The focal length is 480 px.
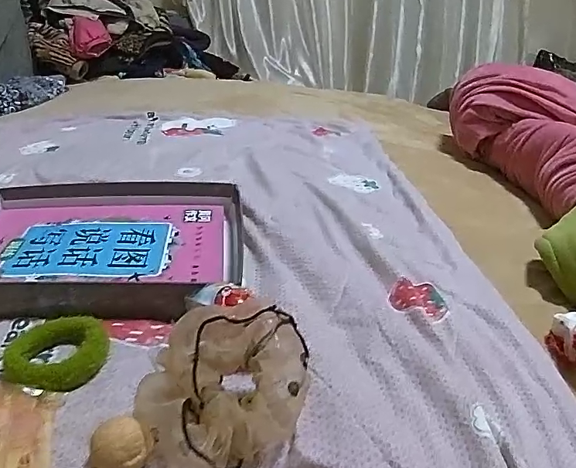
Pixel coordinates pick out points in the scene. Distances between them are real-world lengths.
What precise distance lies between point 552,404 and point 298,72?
254.5cm

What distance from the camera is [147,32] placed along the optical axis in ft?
6.311

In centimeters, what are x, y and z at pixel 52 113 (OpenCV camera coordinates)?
(-60.3, -35.5, 114.4)

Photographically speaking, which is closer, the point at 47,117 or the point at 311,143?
the point at 311,143

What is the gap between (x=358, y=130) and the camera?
1015mm

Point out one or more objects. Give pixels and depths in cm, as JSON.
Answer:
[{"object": "walnut", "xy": [120, 446], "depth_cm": 21.0}]

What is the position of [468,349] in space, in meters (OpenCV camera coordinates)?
(0.153, 0.085, 0.366)

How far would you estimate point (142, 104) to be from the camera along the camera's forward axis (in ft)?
4.029

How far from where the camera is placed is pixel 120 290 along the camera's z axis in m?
0.359

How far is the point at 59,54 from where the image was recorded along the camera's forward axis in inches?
65.45

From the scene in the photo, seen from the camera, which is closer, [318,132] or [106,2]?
[318,132]

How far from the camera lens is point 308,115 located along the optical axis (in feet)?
3.909

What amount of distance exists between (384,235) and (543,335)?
21.3 centimetres

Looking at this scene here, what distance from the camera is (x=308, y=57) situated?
2.615 m

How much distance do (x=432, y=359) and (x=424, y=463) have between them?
10.1cm

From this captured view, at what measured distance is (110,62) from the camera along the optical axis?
1818mm

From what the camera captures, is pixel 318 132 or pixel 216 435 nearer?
pixel 216 435

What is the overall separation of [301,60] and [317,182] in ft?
7.051
